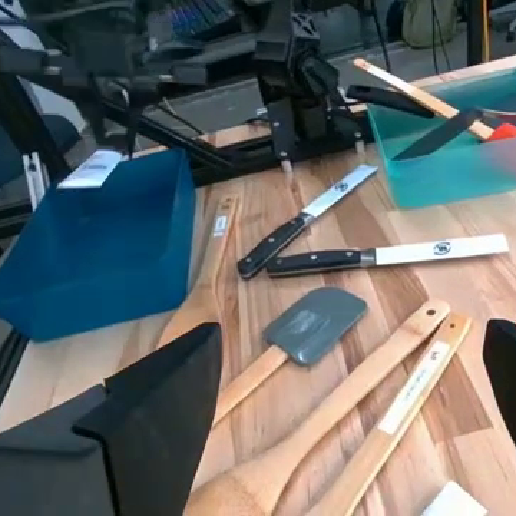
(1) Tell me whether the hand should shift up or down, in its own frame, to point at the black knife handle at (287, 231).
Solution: down
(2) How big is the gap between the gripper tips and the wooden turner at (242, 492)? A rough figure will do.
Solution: approximately 25 cm
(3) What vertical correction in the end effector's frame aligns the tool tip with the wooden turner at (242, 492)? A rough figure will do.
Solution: 20 cm down
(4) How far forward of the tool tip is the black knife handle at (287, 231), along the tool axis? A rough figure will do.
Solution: approximately 40 cm
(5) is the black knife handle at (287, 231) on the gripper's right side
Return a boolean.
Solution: false
